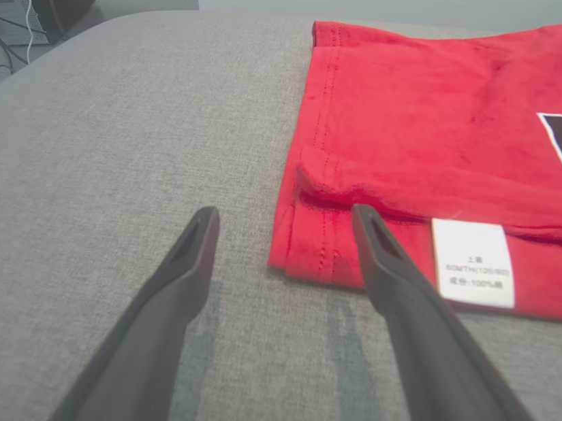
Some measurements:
What's the actual width across the white label seen at <474, 265>?
Answer: Approx. 2.8 cm
what depth is the white label seen at <474, 265> at
Answer: Approx. 12.2 cm
